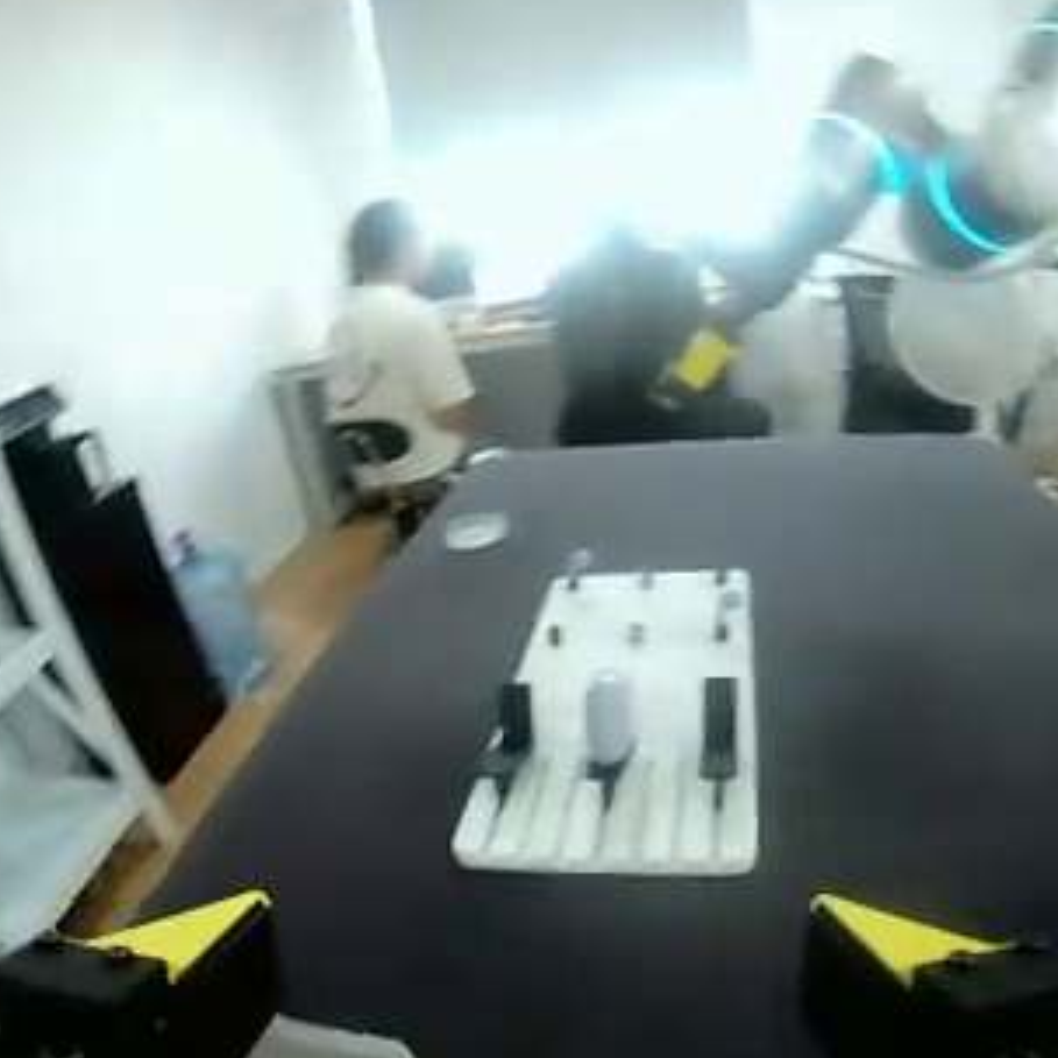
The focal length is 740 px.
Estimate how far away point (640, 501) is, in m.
0.754
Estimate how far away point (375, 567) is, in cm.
250.2
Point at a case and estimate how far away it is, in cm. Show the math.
Pixel: (609, 714)
Opposite edges: (611, 672), (611, 776)
Size in the image = 776 - 672 = 104 px
True size ≈ 5.6 cm
Distance from the camera = focal length × true size / size in the image = 740 × 5.6 / 104 = 39.8 cm
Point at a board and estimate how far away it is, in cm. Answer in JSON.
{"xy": [651, 626], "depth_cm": 53.1}
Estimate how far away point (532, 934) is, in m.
0.330
